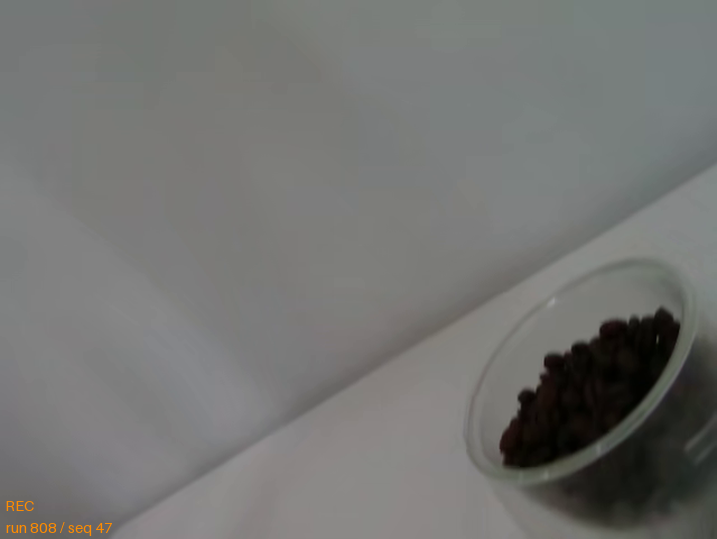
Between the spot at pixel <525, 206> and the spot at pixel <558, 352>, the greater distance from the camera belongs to the spot at pixel <525, 206>.
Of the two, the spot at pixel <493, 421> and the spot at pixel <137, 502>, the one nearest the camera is the spot at pixel <493, 421>.
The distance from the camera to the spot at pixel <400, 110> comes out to 44.2 cm.
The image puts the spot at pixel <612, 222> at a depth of 44.5 cm.
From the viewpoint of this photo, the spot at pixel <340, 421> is 52.9 cm away.
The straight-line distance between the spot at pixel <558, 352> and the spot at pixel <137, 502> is 71.6 cm.
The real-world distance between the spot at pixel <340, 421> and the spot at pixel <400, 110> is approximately 24.1 cm.
